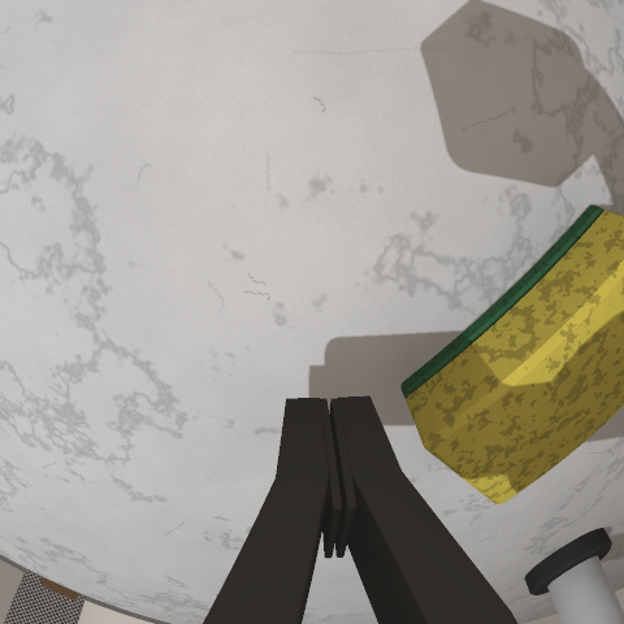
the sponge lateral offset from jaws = 5.4 cm right
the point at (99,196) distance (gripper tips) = 8.6 cm
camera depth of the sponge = 7.2 cm
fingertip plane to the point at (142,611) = 2.8 cm
